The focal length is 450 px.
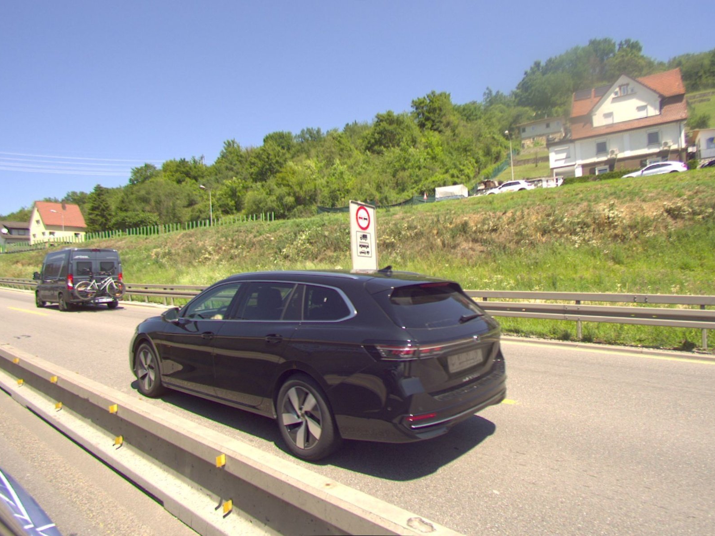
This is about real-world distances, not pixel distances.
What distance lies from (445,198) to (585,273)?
789 inches

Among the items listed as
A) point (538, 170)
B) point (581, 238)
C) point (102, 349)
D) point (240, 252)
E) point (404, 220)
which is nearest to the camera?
point (102, 349)

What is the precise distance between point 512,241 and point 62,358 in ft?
81.2

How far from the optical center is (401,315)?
4706 mm

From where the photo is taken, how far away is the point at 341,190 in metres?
63.5

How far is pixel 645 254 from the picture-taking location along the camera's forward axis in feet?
70.8

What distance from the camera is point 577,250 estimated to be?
23.9 m

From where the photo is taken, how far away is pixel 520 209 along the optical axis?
98.0 feet

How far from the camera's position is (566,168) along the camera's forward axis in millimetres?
48775

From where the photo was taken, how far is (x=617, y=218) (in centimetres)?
2490

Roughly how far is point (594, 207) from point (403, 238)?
1223 centimetres

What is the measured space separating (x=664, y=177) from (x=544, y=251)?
38.0ft

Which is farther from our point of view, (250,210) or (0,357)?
(250,210)

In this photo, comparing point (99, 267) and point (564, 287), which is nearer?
point (99, 267)

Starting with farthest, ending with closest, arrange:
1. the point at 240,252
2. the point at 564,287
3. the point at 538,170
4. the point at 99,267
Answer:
the point at 538,170 → the point at 240,252 → the point at 564,287 → the point at 99,267

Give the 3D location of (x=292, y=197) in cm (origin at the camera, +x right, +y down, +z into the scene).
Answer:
(-887, -936, 6084)

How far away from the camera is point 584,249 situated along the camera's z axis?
23796 mm

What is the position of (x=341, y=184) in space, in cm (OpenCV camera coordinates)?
(-234, -1210, 6617)

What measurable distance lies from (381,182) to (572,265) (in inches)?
1605

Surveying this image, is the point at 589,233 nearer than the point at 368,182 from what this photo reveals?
Yes

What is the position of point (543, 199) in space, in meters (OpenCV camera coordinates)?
(12.81, -4.55, 30.56)

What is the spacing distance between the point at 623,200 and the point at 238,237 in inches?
1275

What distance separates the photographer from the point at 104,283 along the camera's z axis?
1690 centimetres
